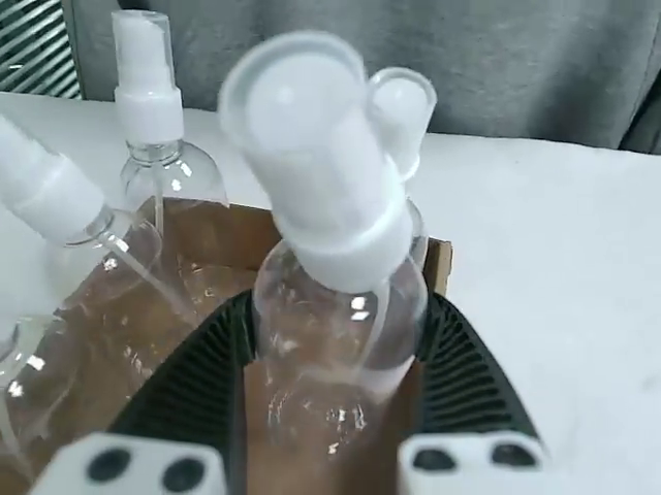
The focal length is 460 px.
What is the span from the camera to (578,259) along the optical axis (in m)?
0.291

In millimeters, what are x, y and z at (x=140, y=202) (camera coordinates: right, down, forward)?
(-79, -18, 186)

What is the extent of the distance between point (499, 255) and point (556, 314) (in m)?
0.050

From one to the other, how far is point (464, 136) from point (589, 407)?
0.765ft

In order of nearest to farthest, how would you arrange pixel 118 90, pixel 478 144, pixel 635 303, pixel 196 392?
pixel 196 392
pixel 118 90
pixel 635 303
pixel 478 144

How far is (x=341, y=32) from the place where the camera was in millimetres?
315

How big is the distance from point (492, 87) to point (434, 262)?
0.570ft

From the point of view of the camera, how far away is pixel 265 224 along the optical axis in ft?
0.788

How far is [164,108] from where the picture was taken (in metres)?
0.165

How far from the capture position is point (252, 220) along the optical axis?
9.39 inches

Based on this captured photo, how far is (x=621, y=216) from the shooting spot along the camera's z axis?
12.55 inches

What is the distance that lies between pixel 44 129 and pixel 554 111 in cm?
41.1

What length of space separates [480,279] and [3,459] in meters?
0.244

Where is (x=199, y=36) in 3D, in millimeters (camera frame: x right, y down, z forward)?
(-104, -157, 347)

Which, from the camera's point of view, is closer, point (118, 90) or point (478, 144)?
point (118, 90)

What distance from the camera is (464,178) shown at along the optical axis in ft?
1.139

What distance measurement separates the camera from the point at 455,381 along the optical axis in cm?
9.9

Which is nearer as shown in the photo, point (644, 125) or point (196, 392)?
point (196, 392)

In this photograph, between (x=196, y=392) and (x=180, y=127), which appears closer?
(x=196, y=392)

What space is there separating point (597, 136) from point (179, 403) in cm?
36.2

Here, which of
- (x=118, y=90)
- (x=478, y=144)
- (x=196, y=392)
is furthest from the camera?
(x=478, y=144)

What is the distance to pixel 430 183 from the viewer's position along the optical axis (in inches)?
13.55

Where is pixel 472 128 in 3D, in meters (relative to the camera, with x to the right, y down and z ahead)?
(0.103, -0.093, 0.364)
